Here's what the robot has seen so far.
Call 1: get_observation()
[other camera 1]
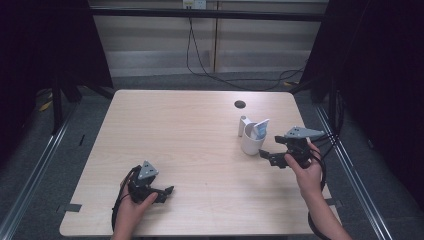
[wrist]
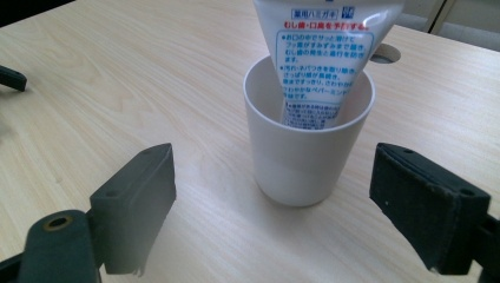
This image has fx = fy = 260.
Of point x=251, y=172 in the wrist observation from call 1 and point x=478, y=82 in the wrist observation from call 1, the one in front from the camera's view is point x=251, y=172 in the wrist observation from call 1.
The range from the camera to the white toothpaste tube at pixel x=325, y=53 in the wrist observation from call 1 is 11.3 cm.
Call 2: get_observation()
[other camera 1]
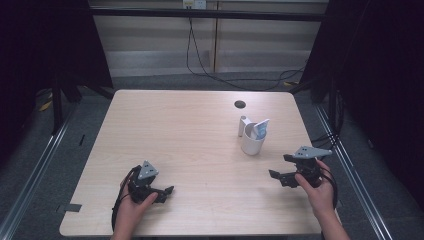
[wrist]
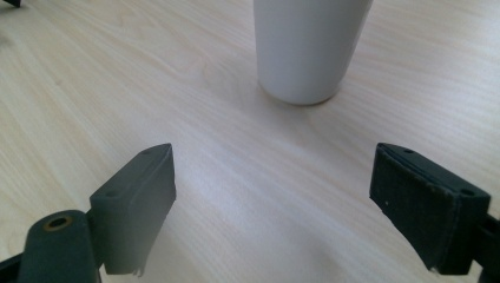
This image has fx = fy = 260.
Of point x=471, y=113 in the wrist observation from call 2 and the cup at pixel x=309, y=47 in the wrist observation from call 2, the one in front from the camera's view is the cup at pixel x=309, y=47 in the wrist observation from call 2.
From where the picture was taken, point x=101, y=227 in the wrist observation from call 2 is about 6.5 cm away.
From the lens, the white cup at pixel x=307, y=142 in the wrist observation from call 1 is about 13.4 cm away.
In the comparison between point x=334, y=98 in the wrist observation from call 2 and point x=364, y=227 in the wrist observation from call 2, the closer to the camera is point x=364, y=227 in the wrist observation from call 2.
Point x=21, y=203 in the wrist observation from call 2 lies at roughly 16.7 cm from the camera.
